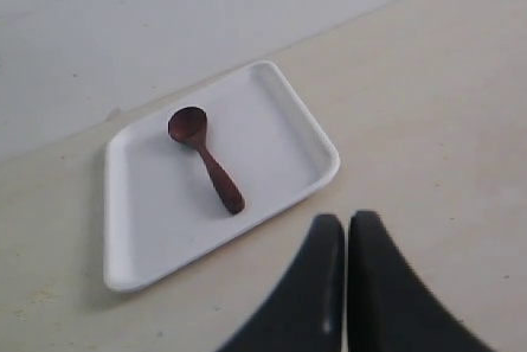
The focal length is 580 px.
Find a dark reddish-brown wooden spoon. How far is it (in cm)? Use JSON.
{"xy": [188, 123], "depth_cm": 59.4}
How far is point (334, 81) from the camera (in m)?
0.584
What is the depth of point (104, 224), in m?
0.510
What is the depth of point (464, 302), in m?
0.328
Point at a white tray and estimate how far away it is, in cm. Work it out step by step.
Position in the image: (167, 218)
Endpoints: (105, 223), (308, 112)
Span in the image = sqrt((308 - 105)^2 + (223 - 112)^2) = 231 px
Actual span: about 19.6 cm
Depth = focal length * actual span / span in the image = 580 * 19.6 / 231 = 49.2 cm
